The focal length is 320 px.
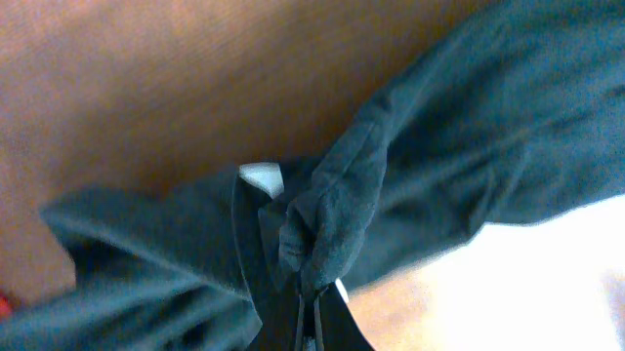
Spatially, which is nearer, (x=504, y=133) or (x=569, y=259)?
(x=504, y=133)

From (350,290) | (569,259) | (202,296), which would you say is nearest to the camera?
(202,296)

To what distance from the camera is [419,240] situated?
0.238 m

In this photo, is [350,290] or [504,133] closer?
[504,133]

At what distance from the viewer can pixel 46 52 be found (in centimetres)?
20.0

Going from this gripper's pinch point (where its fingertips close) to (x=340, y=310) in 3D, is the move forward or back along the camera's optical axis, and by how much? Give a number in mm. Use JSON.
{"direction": "back", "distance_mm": 27}

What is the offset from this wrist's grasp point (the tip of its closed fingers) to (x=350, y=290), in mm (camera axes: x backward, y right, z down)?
(-156, 30, 57)

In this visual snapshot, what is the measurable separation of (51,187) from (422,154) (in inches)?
10.32

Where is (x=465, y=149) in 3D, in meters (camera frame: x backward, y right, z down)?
(-0.223, 0.107, -0.019)

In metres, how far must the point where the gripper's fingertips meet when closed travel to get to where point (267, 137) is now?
0.147

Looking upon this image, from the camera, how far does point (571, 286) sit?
28.1 centimetres

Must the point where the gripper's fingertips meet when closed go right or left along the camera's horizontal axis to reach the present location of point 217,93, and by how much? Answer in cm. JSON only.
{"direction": "left", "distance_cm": 6.4}

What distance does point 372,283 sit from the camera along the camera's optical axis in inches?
9.92

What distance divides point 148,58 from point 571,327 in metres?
0.419

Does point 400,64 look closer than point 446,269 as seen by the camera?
Yes

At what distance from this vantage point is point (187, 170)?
0.741 feet

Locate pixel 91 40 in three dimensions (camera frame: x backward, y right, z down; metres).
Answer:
(-0.201, -0.142, -0.087)

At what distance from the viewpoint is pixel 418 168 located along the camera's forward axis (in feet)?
0.730

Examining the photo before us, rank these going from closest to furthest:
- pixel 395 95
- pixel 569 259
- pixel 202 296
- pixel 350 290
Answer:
1. pixel 395 95
2. pixel 202 296
3. pixel 350 290
4. pixel 569 259

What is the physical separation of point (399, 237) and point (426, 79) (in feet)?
0.375

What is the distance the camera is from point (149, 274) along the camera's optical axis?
20.6 centimetres

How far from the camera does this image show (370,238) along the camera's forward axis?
237mm

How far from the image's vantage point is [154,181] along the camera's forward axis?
226 mm

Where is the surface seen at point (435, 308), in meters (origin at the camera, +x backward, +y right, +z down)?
(-0.272, 0.105, 0.114)

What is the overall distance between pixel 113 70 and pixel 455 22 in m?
0.234

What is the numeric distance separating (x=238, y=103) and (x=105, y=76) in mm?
87

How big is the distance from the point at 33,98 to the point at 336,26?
0.206 metres
